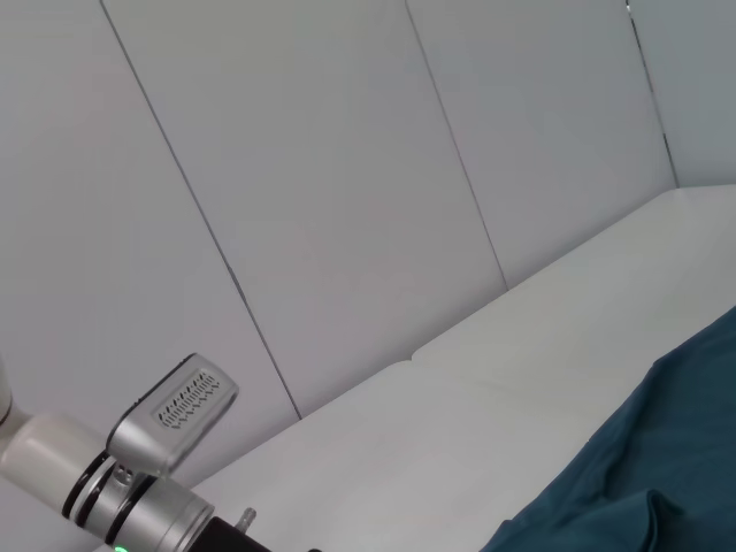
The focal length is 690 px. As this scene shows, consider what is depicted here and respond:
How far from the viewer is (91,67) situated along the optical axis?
78.6cm

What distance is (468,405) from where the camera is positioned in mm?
776

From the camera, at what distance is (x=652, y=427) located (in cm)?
60.6

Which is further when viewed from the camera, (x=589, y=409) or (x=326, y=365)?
(x=326, y=365)

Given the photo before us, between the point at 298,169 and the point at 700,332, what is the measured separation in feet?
1.68

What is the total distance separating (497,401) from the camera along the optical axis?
75.8 cm

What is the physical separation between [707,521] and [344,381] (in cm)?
55.5

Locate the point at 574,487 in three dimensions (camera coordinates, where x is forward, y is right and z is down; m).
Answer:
(0.575, 0.164, 0.171)

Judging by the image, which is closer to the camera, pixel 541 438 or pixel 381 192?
pixel 541 438

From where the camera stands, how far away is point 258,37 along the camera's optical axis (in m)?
0.86

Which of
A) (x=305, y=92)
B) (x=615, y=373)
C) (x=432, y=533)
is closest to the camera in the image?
(x=432, y=533)

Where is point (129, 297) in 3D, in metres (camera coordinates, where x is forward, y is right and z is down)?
(0.832, -0.291, 0.023)

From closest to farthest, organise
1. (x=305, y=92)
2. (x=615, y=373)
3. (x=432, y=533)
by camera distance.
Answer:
(x=432, y=533) → (x=615, y=373) → (x=305, y=92)

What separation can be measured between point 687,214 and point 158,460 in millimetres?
875

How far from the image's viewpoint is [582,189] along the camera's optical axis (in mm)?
1114

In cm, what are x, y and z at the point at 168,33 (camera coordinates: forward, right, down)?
(81.7, -24.0, -28.4)

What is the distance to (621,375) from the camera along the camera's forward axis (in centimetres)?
70.8

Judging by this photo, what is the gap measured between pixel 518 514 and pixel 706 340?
27.5cm

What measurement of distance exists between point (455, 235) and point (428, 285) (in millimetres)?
86

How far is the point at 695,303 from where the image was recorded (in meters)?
0.79

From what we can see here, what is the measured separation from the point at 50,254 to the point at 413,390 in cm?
45.2

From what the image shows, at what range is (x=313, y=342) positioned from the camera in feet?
3.10
